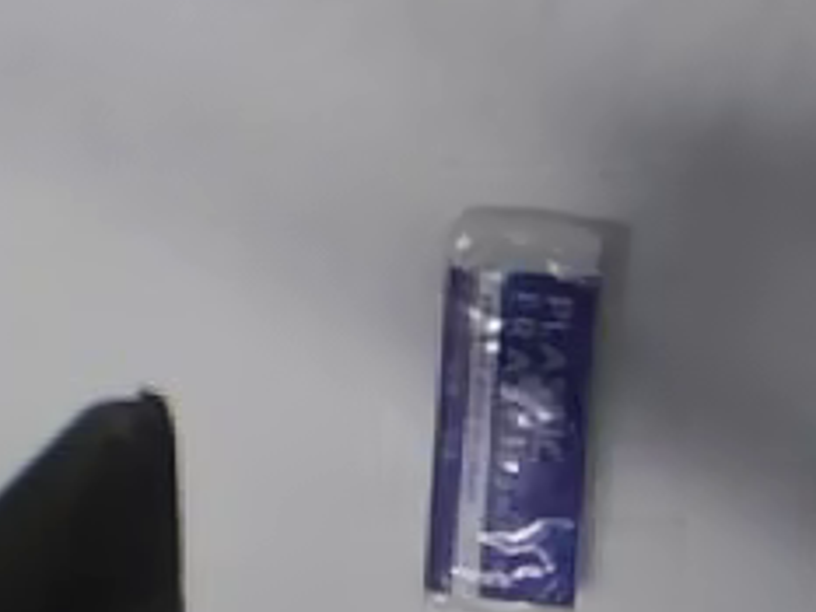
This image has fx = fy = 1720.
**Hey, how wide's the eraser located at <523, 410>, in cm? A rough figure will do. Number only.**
2

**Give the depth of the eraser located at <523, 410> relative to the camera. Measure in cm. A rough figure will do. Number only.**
23

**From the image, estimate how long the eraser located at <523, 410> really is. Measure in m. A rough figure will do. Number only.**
0.05

